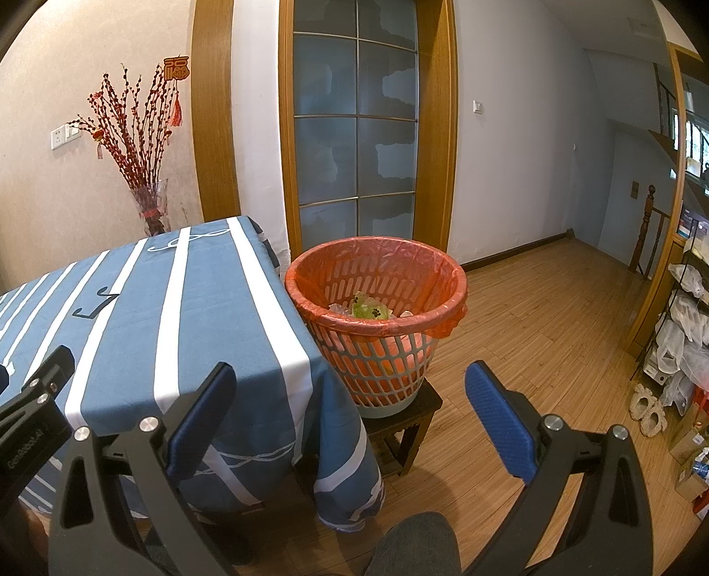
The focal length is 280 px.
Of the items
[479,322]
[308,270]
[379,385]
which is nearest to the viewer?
[379,385]

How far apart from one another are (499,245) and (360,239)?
2.04 metres

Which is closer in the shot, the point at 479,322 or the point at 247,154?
the point at 247,154

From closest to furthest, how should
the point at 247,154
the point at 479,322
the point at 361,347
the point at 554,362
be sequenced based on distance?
1. the point at 361,347
2. the point at 247,154
3. the point at 554,362
4. the point at 479,322

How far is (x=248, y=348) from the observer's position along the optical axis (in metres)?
0.27

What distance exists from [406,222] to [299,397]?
1806 mm

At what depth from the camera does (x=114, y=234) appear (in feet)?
2.71

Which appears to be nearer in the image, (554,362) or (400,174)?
(554,362)

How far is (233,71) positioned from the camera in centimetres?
78.1

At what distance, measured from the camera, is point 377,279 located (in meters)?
0.58

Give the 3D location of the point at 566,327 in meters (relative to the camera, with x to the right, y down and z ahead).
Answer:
(1.372, 0.254, 1.410)

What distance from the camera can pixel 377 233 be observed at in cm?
185.5

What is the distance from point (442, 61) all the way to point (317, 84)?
30.07 inches

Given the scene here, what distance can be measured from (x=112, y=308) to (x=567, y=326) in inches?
82.31

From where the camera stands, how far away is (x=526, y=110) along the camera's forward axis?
5.294ft

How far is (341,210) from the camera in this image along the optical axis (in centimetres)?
164.7

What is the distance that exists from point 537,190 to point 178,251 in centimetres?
279.6

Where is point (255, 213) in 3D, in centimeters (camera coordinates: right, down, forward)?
(-42.8, -32.3, 112.3)

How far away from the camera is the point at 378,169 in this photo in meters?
1.63

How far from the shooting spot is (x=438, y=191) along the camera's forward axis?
5.332 feet

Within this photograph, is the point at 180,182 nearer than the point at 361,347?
No

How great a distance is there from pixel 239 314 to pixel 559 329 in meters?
1.81

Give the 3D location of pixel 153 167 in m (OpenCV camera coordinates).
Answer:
(-0.595, -0.359, 0.613)
